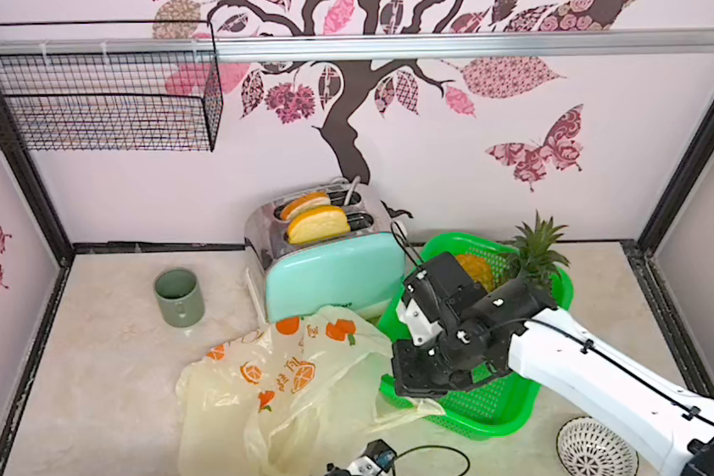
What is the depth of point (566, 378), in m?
0.553
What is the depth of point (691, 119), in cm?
107.9
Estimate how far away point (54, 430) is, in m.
0.981
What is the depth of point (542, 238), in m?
0.959
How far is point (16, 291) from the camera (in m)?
1.079
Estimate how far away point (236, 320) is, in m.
1.121
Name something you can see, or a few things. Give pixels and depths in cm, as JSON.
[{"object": "green ceramic cup", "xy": [177, 291], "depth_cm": 108.0}]
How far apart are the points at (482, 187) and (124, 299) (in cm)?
71.4
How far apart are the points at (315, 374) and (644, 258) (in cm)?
77.5
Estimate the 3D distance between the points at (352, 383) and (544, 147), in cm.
58.7
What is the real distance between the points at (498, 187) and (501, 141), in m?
0.095
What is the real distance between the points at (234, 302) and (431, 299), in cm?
54.9
